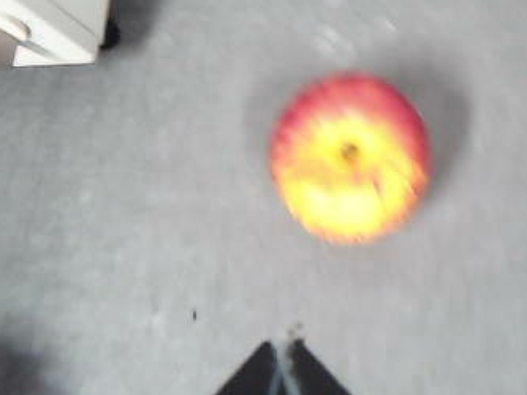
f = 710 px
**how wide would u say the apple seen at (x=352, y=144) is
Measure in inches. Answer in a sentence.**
The apple seen at (x=352, y=144) is approximately 2.9 in in width.

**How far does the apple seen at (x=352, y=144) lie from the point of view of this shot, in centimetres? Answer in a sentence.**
From where the picture was taken, the apple seen at (x=352, y=144) is about 31.2 cm away.

